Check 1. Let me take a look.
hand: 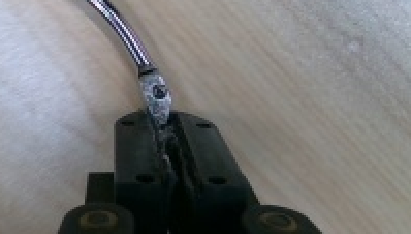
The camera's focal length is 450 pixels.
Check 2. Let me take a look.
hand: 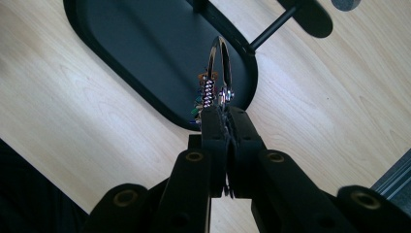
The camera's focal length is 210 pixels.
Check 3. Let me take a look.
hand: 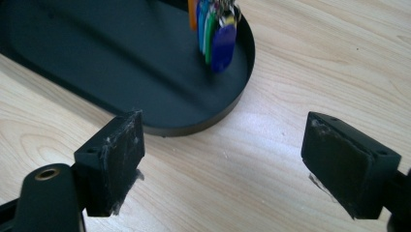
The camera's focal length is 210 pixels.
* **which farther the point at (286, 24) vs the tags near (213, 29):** The point at (286, 24)
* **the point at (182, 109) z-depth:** 20.1 cm
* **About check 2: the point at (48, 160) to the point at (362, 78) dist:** 49.9 cm
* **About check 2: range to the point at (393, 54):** 32.8 cm
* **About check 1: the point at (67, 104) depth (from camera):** 10.9 cm
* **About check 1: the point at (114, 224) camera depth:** 6.9 cm
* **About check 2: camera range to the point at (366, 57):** 32.6 cm
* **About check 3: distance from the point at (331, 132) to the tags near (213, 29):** 12.3 cm
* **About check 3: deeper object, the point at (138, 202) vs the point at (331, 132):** The point at (138, 202)
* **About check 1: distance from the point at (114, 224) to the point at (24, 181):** 5.5 cm
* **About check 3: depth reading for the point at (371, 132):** 19.7 cm
